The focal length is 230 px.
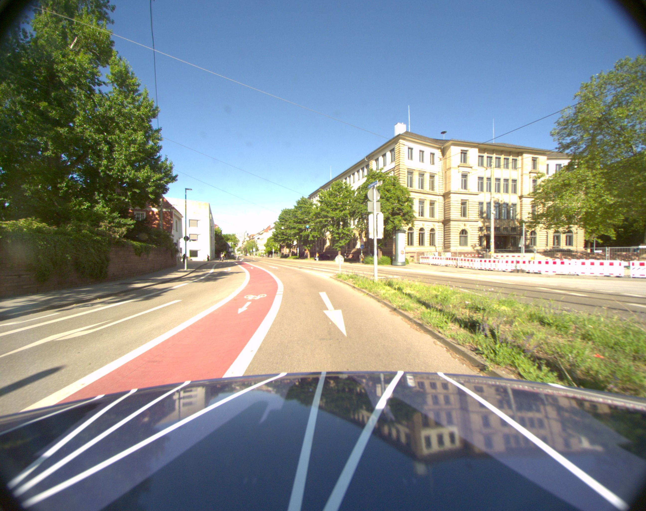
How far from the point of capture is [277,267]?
26791mm

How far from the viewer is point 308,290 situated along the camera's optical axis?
10409mm

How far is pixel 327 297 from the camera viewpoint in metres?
8.66

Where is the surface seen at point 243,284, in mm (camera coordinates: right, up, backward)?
(-4673, -1546, -13170)

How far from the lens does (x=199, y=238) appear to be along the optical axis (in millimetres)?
52882

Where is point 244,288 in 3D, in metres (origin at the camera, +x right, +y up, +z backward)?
(-4.07, -1.57, -11.63)

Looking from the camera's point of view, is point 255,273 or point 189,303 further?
point 255,273

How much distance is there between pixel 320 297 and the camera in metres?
8.67

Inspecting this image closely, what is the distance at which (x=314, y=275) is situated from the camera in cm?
1723

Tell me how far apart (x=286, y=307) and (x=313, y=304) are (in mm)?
882

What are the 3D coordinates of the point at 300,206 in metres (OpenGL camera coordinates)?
(-5.72, 12.49, -55.54)

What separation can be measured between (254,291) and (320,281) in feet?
13.4

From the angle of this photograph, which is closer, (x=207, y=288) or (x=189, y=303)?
(x=189, y=303)

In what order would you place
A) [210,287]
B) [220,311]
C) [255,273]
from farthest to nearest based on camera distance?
[255,273] → [210,287] → [220,311]

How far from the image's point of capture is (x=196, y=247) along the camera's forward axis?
5226 cm

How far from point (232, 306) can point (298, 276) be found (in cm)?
962

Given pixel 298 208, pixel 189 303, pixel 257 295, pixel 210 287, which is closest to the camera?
pixel 189 303

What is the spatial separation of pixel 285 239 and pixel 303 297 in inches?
2519

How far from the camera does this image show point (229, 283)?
1417 centimetres

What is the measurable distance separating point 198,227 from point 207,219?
286 centimetres

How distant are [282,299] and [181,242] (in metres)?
52.8

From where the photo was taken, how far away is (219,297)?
9.50 m

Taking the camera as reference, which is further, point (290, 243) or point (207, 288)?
point (290, 243)
